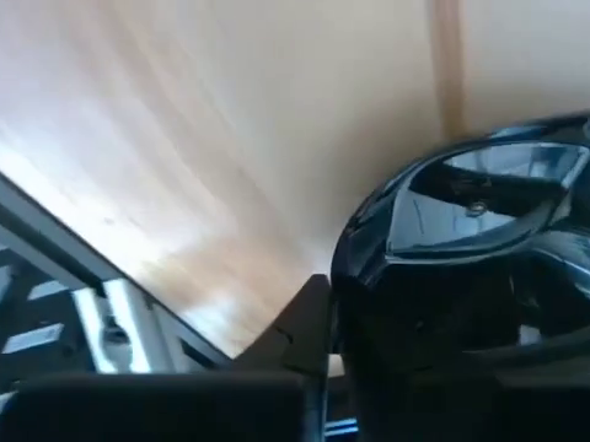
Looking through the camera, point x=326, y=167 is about 94 millimetres away.
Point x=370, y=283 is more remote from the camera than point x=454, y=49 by 24 millimetres.
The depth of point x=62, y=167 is 90 millimetres.
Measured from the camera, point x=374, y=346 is 72 millimetres away.
